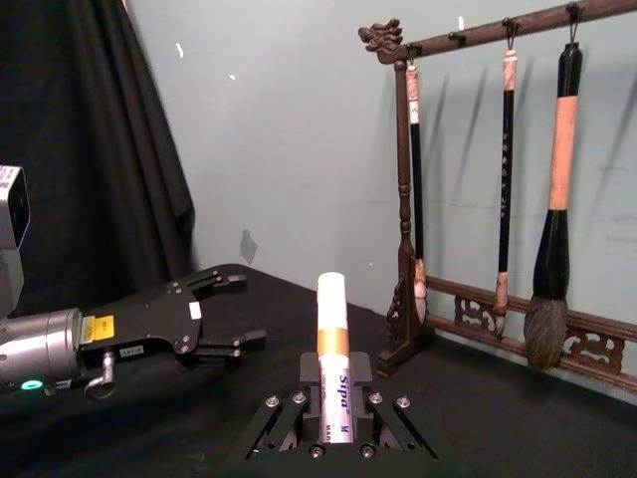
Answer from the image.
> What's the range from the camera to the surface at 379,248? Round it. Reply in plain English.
Approximately 55 cm.
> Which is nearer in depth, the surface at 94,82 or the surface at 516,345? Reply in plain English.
It looks like the surface at 516,345 is nearer.
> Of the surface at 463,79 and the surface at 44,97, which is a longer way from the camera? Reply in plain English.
The surface at 44,97 is farther.
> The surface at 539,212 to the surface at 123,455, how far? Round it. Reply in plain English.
Best guess: 46 cm.
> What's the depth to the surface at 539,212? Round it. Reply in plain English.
Its depth is about 37 cm.
